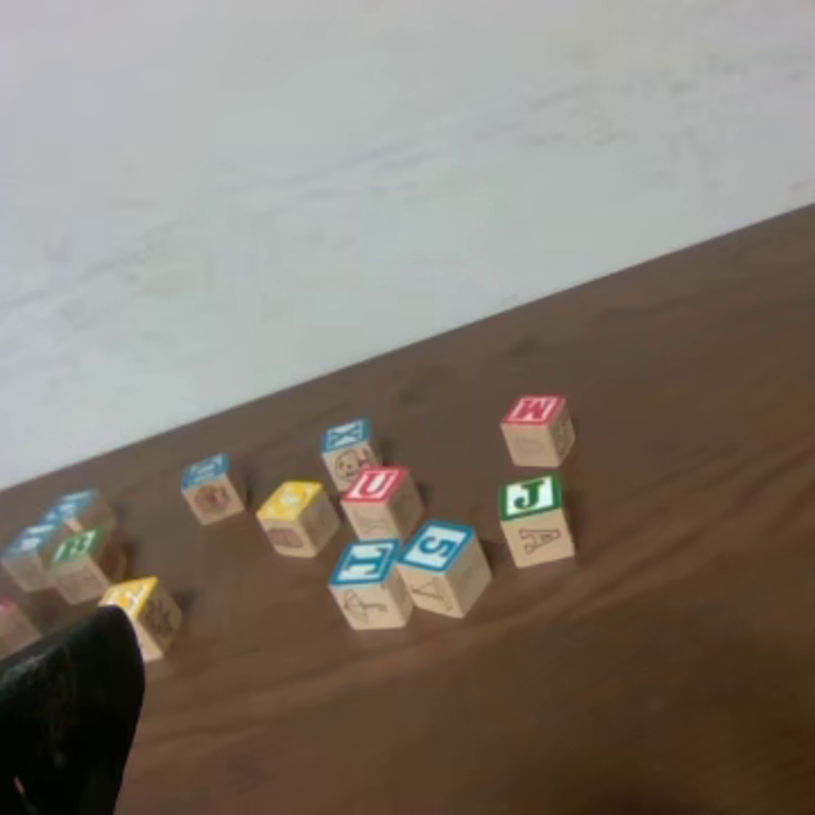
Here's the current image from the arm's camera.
Between the block located at 367,587 and the cube located at 530,499, which has the larger pixel column number, counting from the image's left edge: the cube located at 530,499 or the block located at 367,587?
The cube.
Would a leftward swipe starting at the block located at 367,587, as seen by the camera, head toward the cube located at 530,499?
No.
